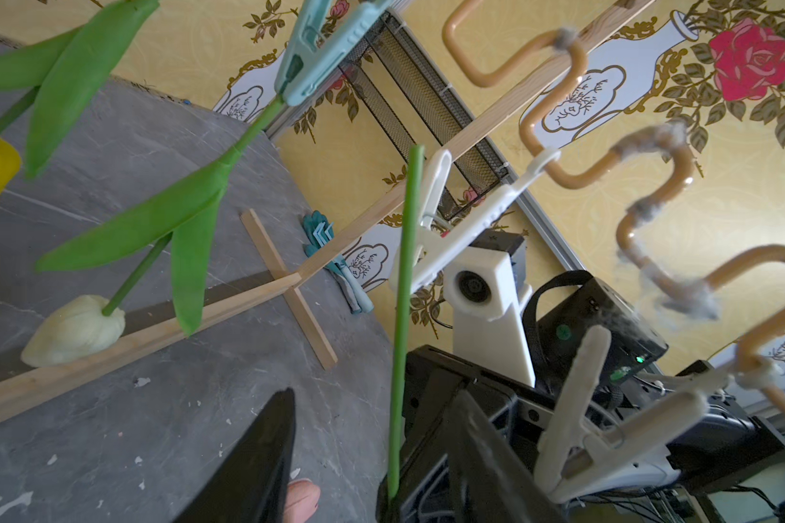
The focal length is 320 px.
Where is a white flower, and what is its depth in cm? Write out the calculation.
Pixel: (73, 332)
Edge pixels: (56, 309), (85, 356)
Apparent size = √((85 - 56)² + (356 - 309)²) = 55 px
Real size ≈ 3.0 cm
Depth = focal length × real size / apparent size = 320 × 3.0 / 55 = 17.5 cm
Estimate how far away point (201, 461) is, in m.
0.292
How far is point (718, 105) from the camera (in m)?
0.577
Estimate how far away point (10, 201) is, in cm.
28.6
